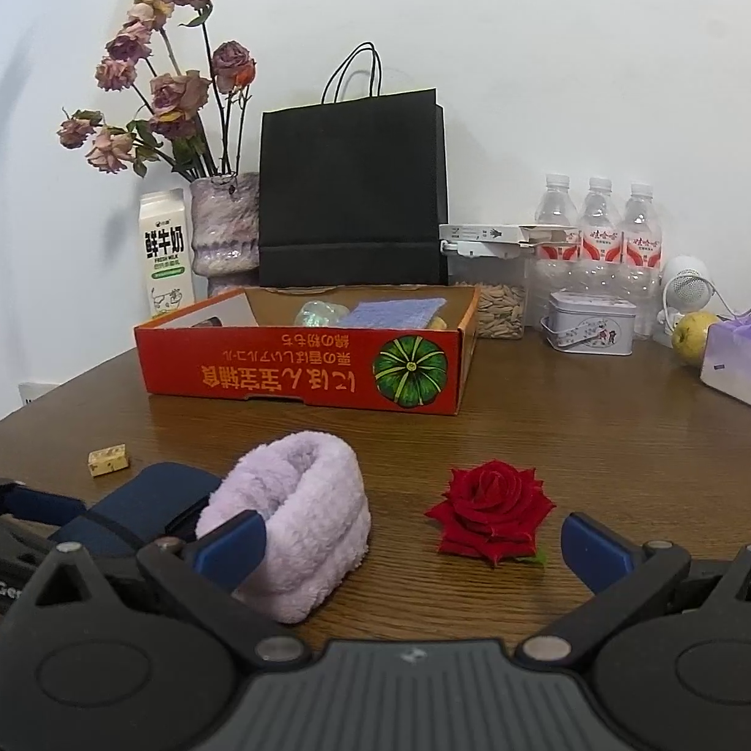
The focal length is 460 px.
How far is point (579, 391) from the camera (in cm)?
41.7
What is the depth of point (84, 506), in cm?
21.8
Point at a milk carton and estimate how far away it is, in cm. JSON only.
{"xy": [166, 253], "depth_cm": 56.2}
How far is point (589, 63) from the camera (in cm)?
48.6
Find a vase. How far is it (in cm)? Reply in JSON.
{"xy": [224, 229], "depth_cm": 56.5}
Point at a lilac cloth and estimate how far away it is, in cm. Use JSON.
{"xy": [396, 312], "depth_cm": 44.4}
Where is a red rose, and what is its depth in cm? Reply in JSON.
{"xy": [489, 510], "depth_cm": 20.1}
